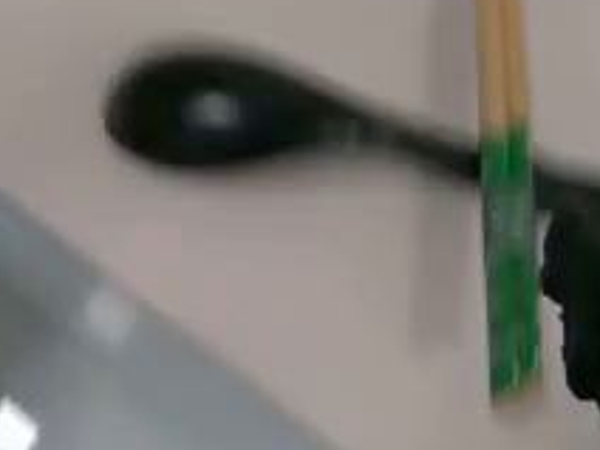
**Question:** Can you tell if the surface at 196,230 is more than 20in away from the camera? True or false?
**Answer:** False

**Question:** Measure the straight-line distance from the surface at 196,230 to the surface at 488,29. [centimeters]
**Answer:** 10.2cm

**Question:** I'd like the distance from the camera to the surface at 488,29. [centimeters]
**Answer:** 27.9cm

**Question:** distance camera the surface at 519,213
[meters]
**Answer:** 0.257m

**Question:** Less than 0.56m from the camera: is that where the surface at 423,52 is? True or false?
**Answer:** True

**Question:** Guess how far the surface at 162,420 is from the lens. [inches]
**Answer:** 38.7in

